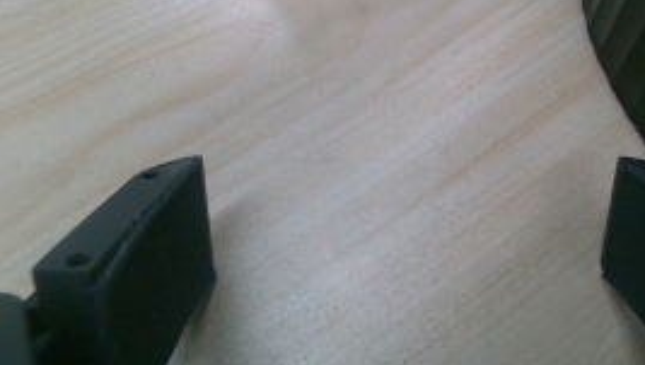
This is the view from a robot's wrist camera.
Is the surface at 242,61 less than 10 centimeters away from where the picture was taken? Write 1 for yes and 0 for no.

0

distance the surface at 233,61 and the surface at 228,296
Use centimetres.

5.8 centimeters

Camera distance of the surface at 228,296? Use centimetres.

10.5 centimeters

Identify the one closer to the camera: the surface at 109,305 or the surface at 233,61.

The surface at 109,305

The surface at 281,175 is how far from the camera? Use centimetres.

11.5 centimeters

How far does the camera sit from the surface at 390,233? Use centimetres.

10.8 centimeters

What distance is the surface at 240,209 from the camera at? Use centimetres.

11.2 centimeters

